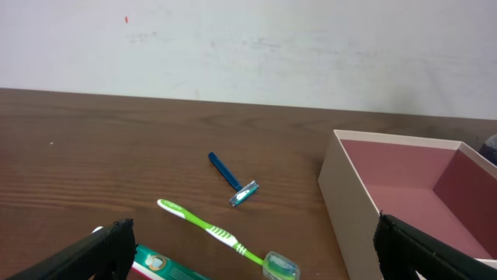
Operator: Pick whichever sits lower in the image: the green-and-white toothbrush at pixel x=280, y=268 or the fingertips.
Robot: the green-and-white toothbrush at pixel x=280, y=268
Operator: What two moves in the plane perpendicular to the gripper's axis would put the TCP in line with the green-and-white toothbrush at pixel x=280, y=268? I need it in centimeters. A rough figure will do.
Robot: right 3 cm, then down 14 cm
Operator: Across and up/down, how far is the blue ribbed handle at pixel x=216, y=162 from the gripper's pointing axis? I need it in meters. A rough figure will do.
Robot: left 0.05 m, then down 0.13 m
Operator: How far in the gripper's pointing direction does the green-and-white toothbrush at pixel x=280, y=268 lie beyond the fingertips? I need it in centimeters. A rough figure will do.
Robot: ~9 cm
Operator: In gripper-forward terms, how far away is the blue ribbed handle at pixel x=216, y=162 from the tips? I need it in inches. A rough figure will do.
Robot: ~10 in
